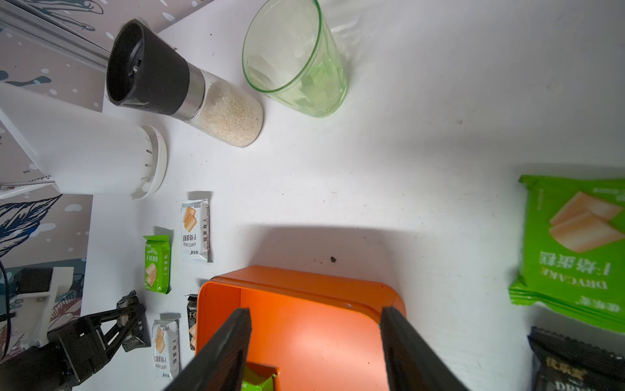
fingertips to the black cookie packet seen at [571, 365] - 6.1 in.
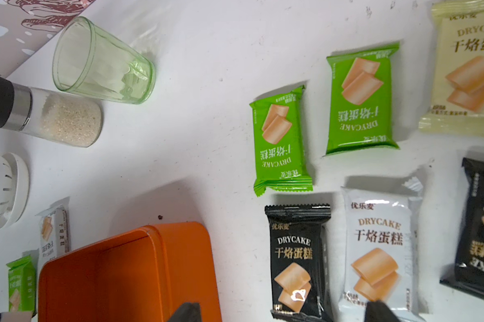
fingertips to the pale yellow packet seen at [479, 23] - 7.8 in.
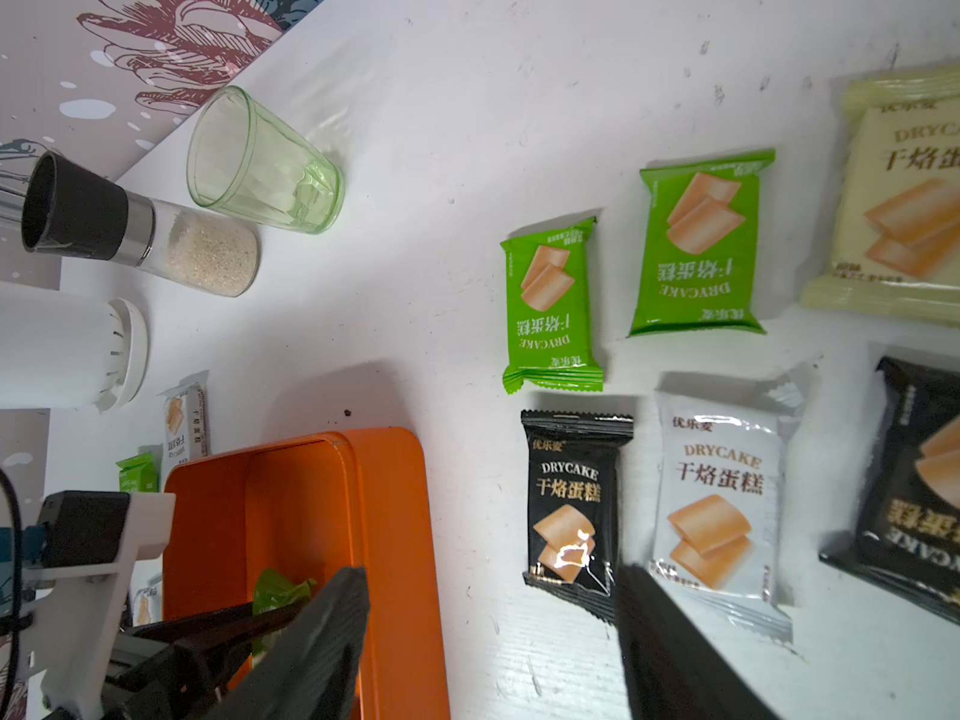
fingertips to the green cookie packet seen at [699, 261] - 5.9 in.
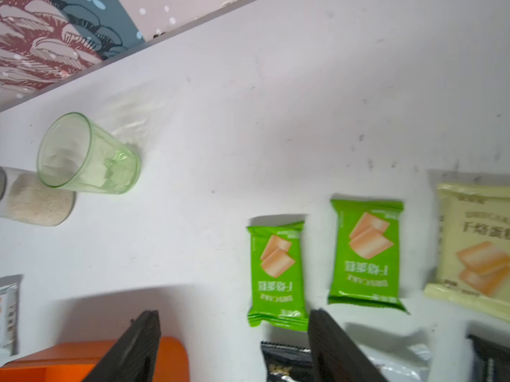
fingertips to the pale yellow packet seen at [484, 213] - 7.6 in.
